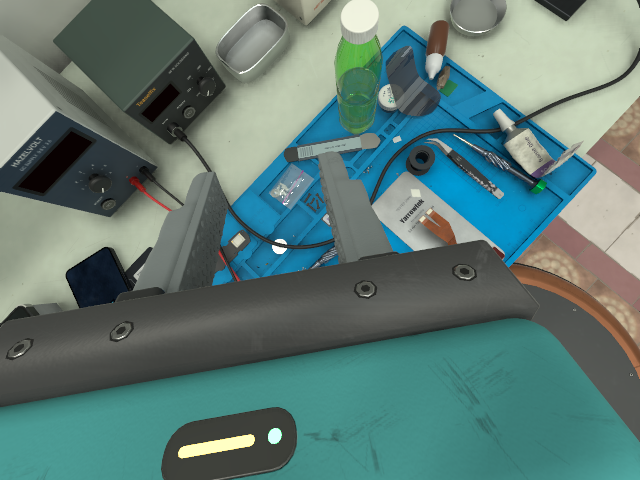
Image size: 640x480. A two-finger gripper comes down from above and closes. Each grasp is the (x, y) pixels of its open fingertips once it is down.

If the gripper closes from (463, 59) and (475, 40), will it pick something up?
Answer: No

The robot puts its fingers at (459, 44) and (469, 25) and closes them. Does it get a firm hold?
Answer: Yes

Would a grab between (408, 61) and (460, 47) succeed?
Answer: No

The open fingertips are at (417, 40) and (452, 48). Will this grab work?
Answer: Yes

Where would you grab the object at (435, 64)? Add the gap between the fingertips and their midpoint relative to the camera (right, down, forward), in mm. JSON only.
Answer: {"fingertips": [[421, 30], [444, 80]], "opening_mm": 80, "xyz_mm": [149, -244, 395]}

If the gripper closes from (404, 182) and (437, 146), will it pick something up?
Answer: Yes

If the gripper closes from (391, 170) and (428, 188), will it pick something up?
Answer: No

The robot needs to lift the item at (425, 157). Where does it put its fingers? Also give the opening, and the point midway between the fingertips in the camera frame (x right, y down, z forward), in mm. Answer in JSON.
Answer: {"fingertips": [[400, 153], [437, 172]], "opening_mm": 52, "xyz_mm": [126, -98, 382]}

